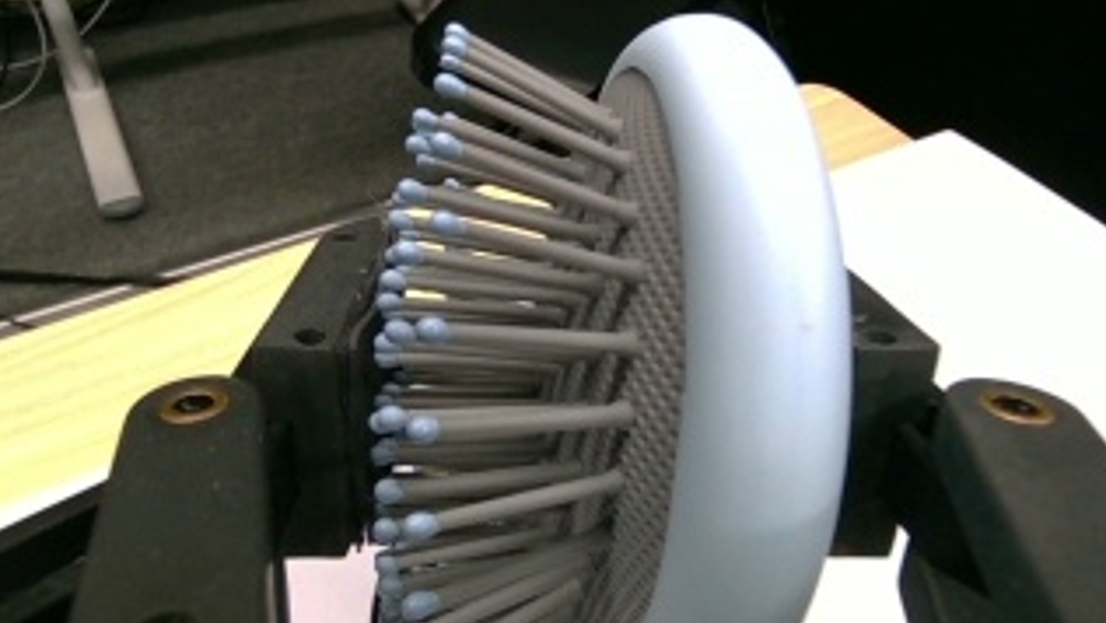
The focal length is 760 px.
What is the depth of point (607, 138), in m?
0.09
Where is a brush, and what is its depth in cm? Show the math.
Location: (610, 421)
Opposite edges: (376, 356), (848, 356)
Size in pixels = 848 - 376 = 472 px
Physical size: about 4.8 cm
Distance = focal length * physical size / size in pixels = 760 * 4.8 / 472 = 7.7 cm
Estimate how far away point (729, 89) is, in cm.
7.6
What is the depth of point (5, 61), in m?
1.51
